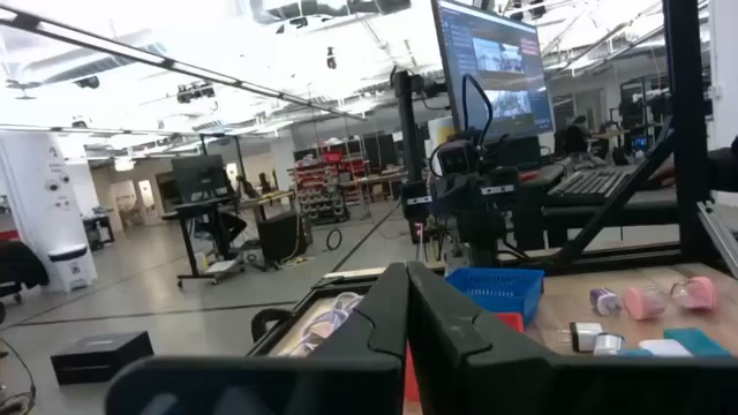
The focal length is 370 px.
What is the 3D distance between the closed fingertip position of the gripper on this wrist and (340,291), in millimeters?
709

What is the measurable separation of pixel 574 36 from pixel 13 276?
7.238 metres

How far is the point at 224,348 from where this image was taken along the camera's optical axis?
8.328 feet

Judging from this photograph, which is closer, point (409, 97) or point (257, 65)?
point (409, 97)

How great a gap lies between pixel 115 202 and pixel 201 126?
173.6 centimetres

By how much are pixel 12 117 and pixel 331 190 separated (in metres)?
3.738

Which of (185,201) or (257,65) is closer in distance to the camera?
(185,201)

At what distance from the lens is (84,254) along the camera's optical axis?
15.328 feet

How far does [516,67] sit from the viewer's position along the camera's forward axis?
1272 mm

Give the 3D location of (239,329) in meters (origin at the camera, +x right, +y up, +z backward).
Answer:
(-1.010, -0.895, -2.821)

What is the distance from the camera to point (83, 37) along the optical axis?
9.652 feet

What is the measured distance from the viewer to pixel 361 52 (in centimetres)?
487.8

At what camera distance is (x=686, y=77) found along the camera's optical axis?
60.2cm

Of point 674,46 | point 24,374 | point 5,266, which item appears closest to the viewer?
point 674,46

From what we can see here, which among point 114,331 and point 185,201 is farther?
point 185,201

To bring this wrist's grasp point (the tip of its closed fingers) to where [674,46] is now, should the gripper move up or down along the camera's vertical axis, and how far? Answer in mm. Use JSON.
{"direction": "up", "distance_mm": 287}

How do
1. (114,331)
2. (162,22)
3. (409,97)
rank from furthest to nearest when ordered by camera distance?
(162,22) > (114,331) > (409,97)

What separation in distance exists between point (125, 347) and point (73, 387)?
36.8cm

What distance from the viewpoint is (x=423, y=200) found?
0.617 metres

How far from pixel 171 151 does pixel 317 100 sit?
7.395 ft

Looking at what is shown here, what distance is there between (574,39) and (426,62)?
1.810 meters

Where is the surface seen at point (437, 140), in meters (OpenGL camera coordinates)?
(0.205, 0.224, -1.177)

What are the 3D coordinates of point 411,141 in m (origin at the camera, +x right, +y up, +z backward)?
(0.126, 0.227, -1.217)

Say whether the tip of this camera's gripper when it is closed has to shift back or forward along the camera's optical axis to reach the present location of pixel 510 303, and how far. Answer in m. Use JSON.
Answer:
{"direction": "forward", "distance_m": 0.419}

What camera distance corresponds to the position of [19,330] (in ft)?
11.861

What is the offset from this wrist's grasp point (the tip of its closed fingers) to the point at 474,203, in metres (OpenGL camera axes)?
(0.142, 0.030, -0.448)

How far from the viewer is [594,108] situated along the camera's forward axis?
463.4 centimetres
